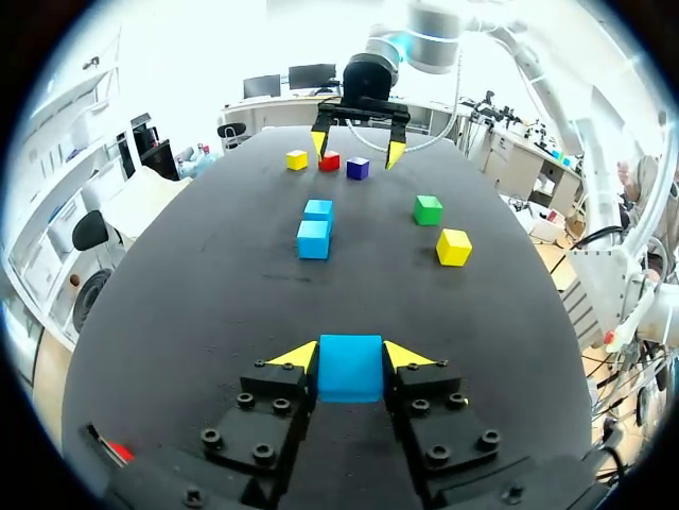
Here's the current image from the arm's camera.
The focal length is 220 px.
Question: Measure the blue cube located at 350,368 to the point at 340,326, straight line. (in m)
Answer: 0.095 meters

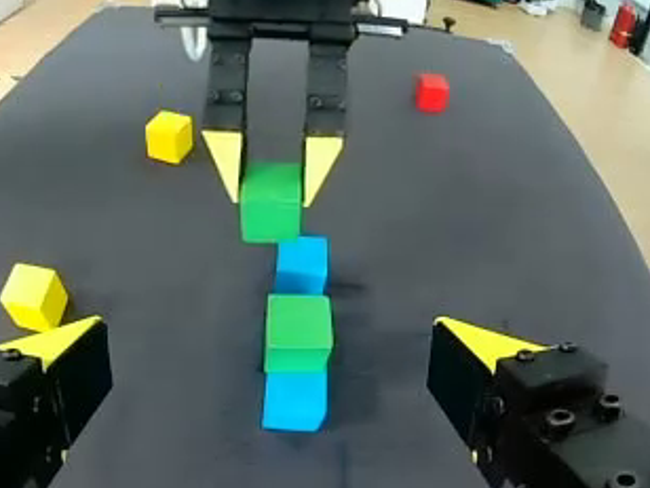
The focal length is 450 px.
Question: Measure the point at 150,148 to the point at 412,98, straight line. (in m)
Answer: 0.293 meters

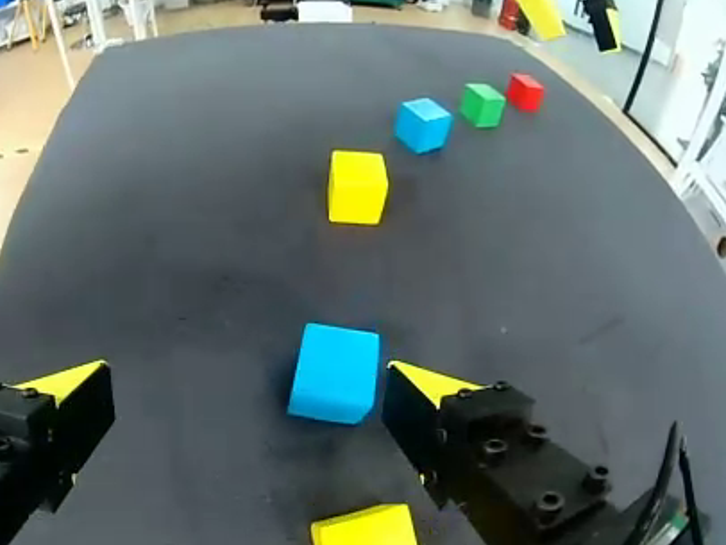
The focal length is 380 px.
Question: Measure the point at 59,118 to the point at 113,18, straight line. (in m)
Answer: 3.639 meters

